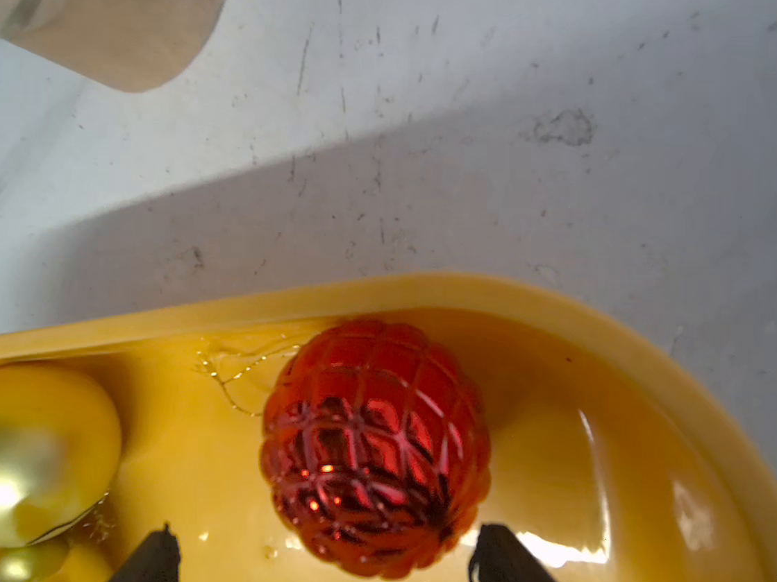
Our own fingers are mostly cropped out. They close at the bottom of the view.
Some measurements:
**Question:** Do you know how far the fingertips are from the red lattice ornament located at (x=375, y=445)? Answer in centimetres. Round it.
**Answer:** 2

